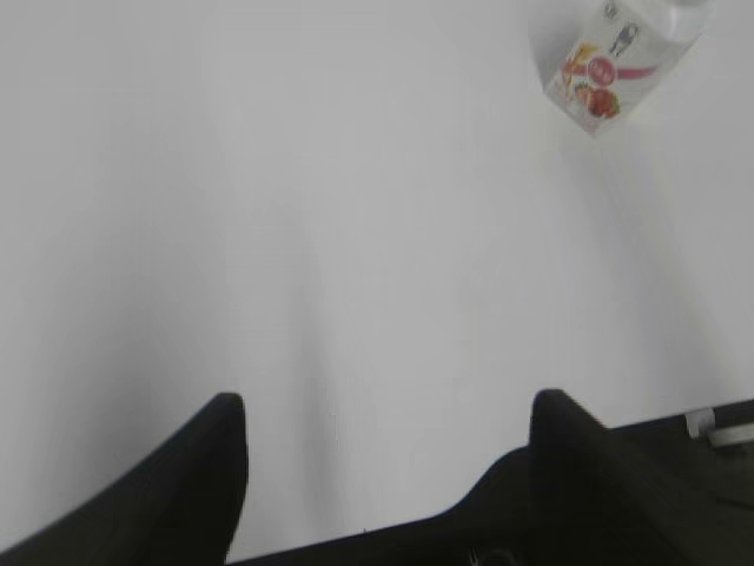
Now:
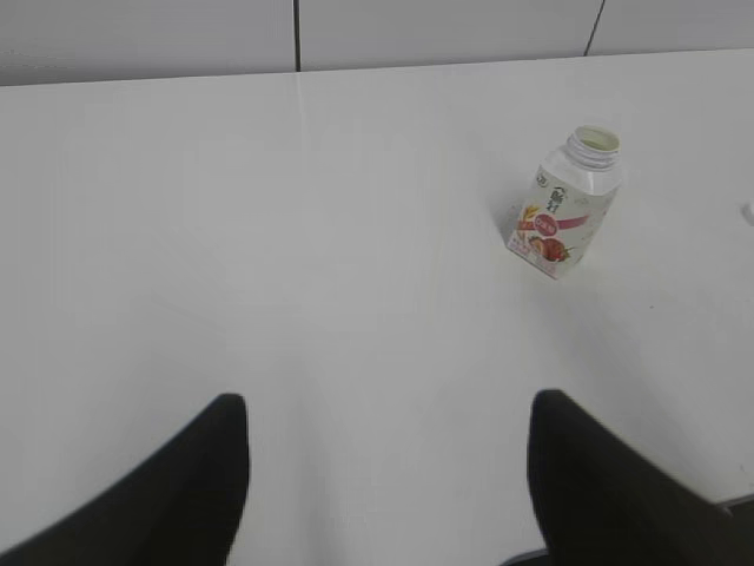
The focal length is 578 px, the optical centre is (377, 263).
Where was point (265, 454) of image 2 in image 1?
[255, 331]
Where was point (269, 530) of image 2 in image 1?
[260, 413]
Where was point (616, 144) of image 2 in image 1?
out of view
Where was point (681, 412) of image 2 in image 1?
[712, 302]
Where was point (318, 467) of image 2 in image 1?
[314, 348]
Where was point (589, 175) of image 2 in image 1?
[673, 12]
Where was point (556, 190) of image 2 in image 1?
[627, 28]
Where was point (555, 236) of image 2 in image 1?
[609, 87]
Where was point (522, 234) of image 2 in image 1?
[568, 78]
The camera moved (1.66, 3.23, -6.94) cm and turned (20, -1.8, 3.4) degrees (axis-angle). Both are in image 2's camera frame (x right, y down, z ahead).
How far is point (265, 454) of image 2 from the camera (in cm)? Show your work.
Match in image 1: (255, 331)
Lens distortion: small
Corrected for the turn = (255, 331) rotated by (-20, 1.8, -3.4) degrees = (272, 560)
Parallax in y = 560 - 454 = 106 px
Pixels from centre = 560 - 263 = 297 px
Depth = (focal length * move down - pixels from centre * move ahead) / parallax = (578 * 3.23 - 297 * (-6.94)) / 106 = (1866.94 - (-2061.18)) / 106 = 3928.12 / 106 = 37.1 cm
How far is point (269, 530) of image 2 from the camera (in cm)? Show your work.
Match in image 1: (260, 413)
Lens distortion: small
Corrected for the turn = (260, 413) rotated by (-20, 1.8, -3.4) degrees = (277, 667)
Parallax in y = 667 - 530 = 137 px
Pixels from centre = 667 - 263 = 404 px
Depth = (focal length * move down - pixels from centre * move ahead) / parallax = (578 * 3.23 - 404 * (-6.94)) / 137 = (1866.94 - (-2803.76)) / 137 = 4670.7 / 137 = 34.1 cm
